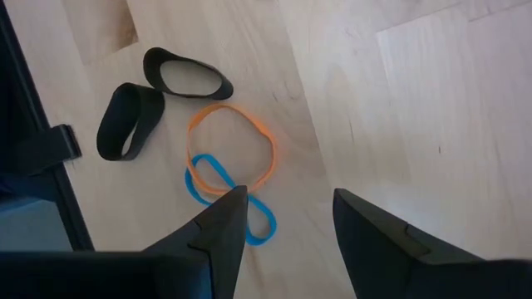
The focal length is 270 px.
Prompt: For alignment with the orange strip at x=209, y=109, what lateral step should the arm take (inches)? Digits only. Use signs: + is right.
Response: -1.9

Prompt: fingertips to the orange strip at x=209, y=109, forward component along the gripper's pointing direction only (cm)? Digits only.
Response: 7.7

